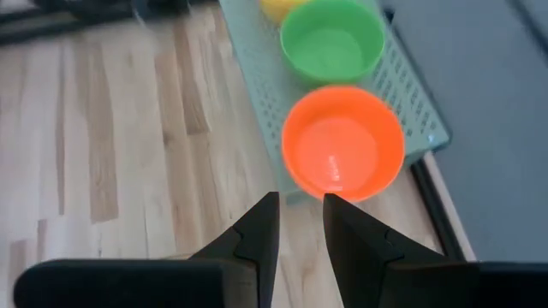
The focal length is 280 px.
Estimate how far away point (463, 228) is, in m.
0.429
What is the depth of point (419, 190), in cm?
45.2
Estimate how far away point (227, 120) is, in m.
0.501
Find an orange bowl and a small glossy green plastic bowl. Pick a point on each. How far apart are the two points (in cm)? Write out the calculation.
Orange bowl: pixel (343, 149), depth ≈ 29.1 cm
Small glossy green plastic bowl: pixel (331, 33), depth ≈ 36.3 cm
Gap across the image ≈ 15.4 cm
Depth gap = 36.3 − 29.1 = 7.2 cm
Total distance = √(gap across the image² + depth gap²) = √(15.4² + 7.2²) = 17.0 cm
